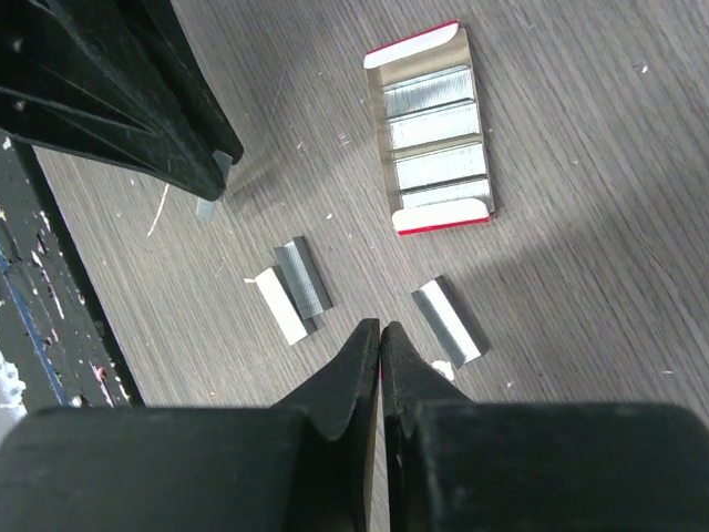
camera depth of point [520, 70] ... 6.6 in
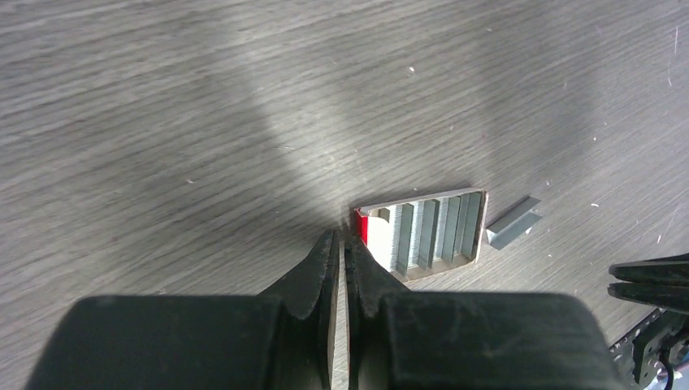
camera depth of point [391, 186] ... 6.2 in
